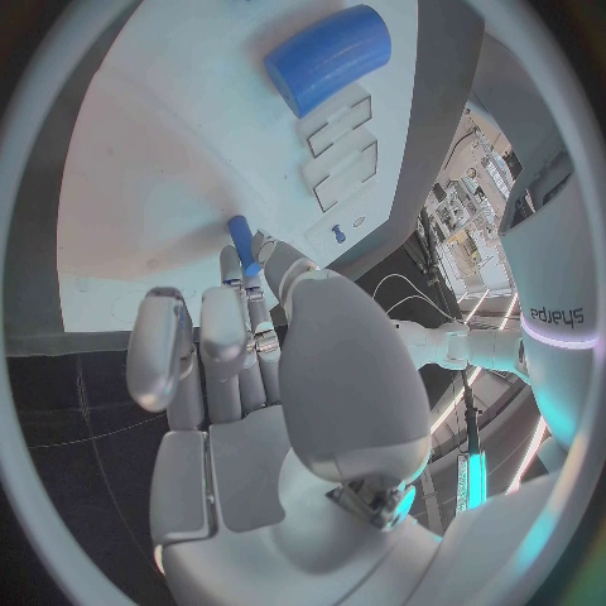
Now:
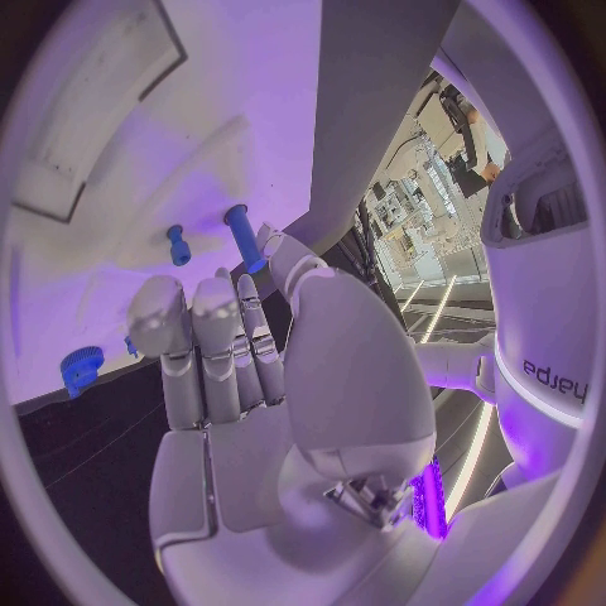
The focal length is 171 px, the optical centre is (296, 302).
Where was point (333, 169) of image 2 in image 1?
[404, 193]
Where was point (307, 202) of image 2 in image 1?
[388, 211]
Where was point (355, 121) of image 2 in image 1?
[416, 167]
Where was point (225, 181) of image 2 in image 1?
[357, 205]
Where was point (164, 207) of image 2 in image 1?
[334, 215]
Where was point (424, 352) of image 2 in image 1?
[475, 337]
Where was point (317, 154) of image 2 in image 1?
[396, 188]
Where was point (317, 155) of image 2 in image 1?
[396, 188]
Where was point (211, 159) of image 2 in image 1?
[357, 196]
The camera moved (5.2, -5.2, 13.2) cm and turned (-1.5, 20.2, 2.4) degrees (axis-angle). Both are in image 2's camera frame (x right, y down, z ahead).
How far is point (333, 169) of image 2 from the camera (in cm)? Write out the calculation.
In image 1: (404, 193)
Lens distortion: too large to triangulate
Depth ≈ 18.1 cm
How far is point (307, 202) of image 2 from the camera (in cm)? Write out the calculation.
In image 1: (388, 211)
Lens distortion: too large to triangulate
Depth ≈ 21.5 cm
